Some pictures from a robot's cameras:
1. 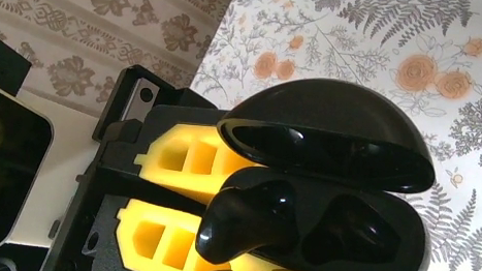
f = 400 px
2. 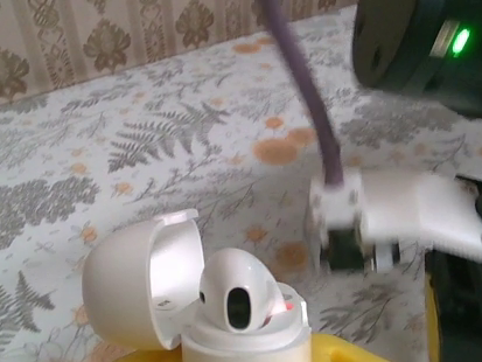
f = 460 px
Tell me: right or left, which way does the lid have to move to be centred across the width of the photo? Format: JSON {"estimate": "right"}
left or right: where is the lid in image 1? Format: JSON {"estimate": "right"}
